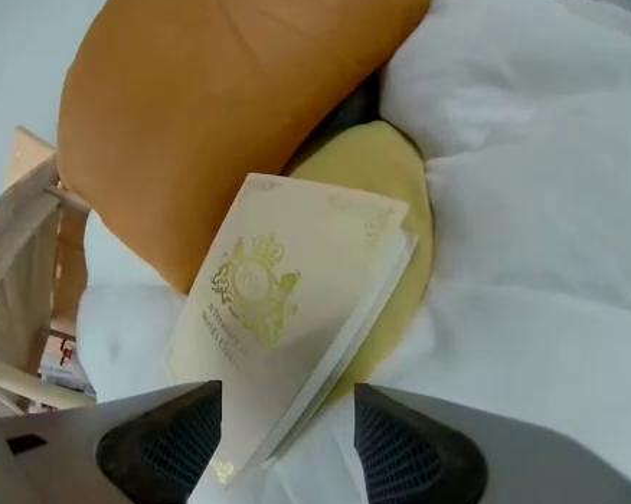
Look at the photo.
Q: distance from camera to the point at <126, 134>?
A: 6.7 inches.
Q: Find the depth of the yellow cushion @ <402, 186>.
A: 6.6 inches.
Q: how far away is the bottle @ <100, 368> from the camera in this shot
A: I can't tell, because I don't see any bottle.
